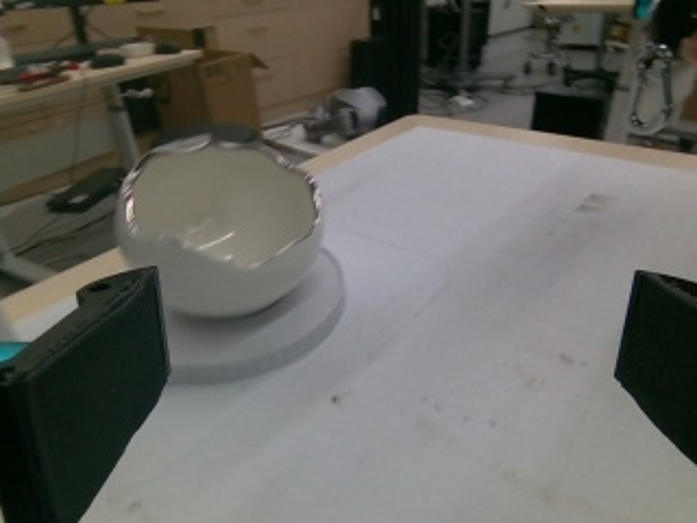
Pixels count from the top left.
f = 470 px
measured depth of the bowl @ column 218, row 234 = 0.360 metres
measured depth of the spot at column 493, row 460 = 0.239 metres
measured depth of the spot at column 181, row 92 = 2.112 metres
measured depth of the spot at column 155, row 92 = 2.228 metres
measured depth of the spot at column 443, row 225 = 0.450 metres
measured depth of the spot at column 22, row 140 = 1.585 metres
